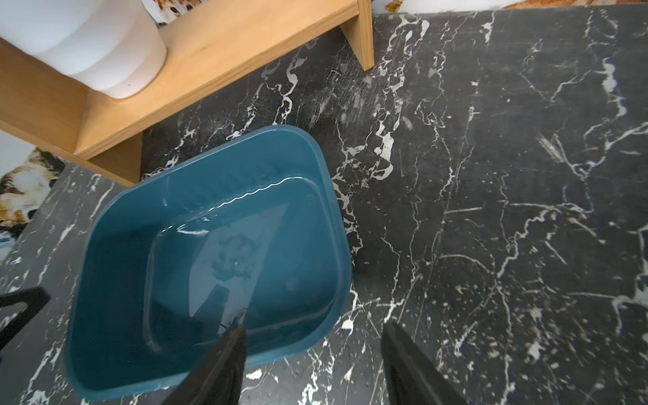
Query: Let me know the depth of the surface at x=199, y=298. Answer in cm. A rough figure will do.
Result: Roughly 23 cm
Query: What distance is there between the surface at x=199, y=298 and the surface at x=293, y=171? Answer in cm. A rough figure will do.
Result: Roughly 16 cm
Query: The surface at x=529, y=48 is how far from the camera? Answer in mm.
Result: Roughly 226 mm
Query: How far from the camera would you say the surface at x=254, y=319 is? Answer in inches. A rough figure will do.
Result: Roughly 8 in
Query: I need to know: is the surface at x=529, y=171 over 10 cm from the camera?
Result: Yes
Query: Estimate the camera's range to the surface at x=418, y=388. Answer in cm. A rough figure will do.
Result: Roughly 6 cm
